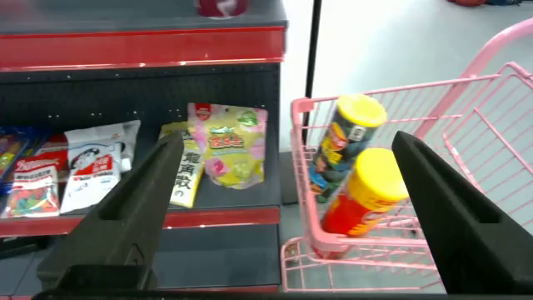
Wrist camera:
Teleop here, how wide is the yellow lid @ (360, 107) so I can set the jaws, in mm? Return JSON.
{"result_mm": 70}

